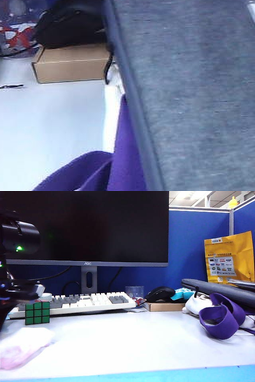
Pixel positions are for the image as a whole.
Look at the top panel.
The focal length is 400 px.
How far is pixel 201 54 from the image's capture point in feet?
0.929

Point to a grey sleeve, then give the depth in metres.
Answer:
(229, 150), 0.202 metres

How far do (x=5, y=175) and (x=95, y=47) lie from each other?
0.217m

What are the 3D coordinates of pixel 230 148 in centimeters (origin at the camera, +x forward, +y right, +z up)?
(20.3, 5.4, -2.8)

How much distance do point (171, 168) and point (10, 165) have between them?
0.219 m

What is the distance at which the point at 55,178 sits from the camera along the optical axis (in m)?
0.269

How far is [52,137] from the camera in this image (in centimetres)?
40.3

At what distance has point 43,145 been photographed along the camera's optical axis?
15.45 inches

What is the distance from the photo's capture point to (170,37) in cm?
30.5

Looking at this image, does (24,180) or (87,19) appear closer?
(24,180)

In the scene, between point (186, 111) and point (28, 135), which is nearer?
point (186, 111)

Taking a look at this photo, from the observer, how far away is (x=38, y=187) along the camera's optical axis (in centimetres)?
26.5

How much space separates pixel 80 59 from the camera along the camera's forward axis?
49.6 cm

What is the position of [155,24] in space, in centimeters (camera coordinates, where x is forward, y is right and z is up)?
(32.2, 2.3, 5.6)

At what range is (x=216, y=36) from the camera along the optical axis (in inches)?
11.94

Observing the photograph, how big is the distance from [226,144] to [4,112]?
12.37 inches

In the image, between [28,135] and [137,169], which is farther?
[28,135]

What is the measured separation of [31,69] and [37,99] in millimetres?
88
